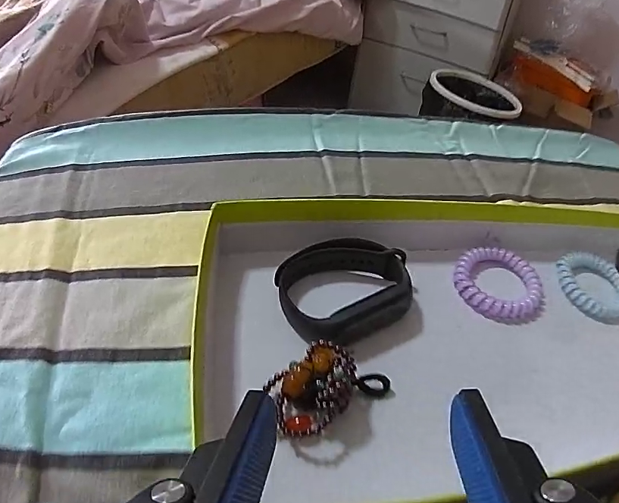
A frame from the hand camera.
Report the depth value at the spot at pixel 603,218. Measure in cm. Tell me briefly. The distance from the camera to the spot at pixel 603,218 is 26.0cm.
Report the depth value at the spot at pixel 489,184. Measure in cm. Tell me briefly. The distance from the camera to the spot at pixel 489,184 is 32.0cm.
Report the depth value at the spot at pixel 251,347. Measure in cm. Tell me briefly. The distance from the camera to the spot at pixel 251,347 is 20.5cm.
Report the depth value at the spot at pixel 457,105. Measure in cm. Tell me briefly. The distance from the camera to the spot at pixel 457,105 is 99.2cm.
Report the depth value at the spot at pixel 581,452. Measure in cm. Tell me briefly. The distance from the camera to the spot at pixel 581,452 is 17.2cm.
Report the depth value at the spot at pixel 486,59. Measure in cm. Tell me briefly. The distance from the camera to the spot at pixel 486,59 is 110.9cm.
